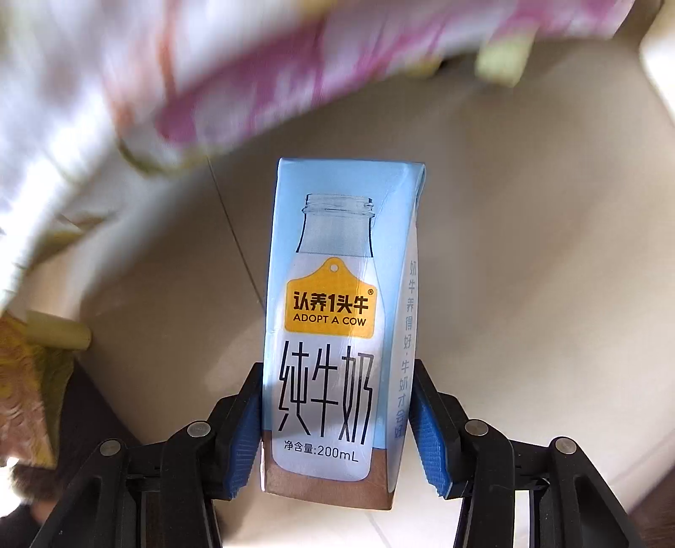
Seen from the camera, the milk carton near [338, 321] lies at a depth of 9.1 cm.
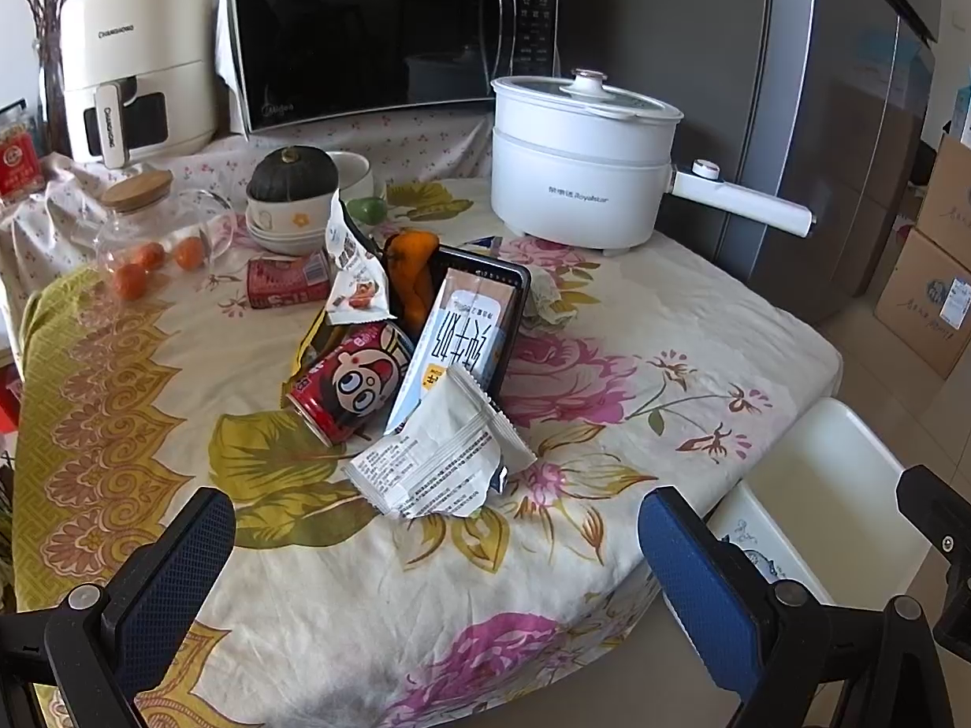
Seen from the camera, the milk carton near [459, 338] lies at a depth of 30.1 cm.
